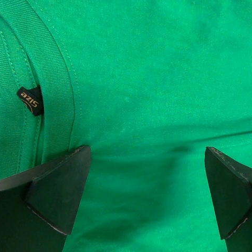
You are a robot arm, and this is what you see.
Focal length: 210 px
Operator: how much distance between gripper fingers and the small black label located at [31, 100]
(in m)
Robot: Roughly 0.081 metres.
